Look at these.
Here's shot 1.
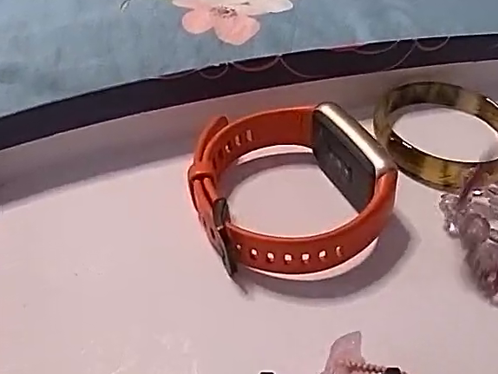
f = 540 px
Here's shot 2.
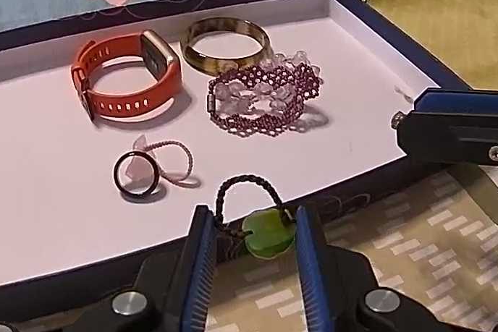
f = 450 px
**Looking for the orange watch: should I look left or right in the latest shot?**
left

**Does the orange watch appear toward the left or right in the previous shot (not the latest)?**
right

